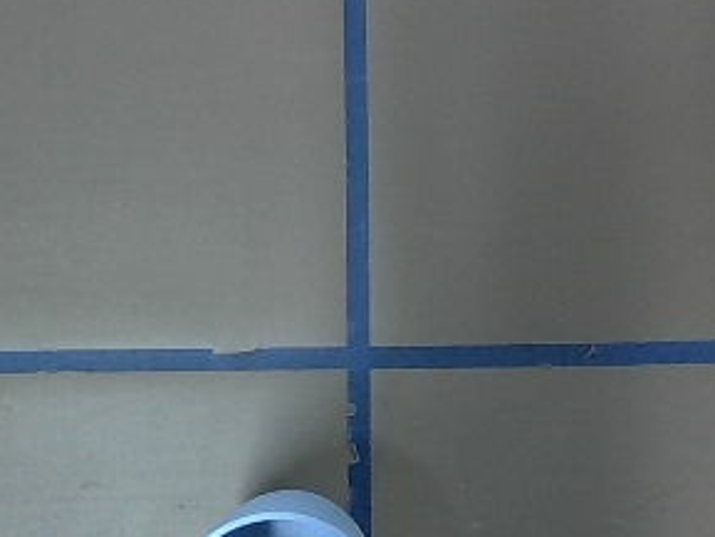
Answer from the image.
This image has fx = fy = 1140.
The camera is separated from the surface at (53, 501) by 50.0 cm.
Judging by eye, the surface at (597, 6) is 49.8 cm from the camera.
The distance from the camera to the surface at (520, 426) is 50.0 cm.
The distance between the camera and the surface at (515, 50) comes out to 49.8 cm.
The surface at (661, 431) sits 49.9 cm from the camera.
